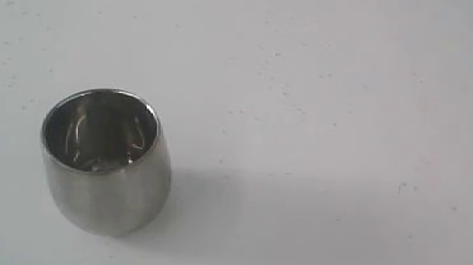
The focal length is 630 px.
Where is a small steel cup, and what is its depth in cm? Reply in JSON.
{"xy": [88, 184], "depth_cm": 36.1}
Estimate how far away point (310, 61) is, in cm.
54.2
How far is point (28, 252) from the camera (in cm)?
40.5
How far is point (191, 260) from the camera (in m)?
0.414
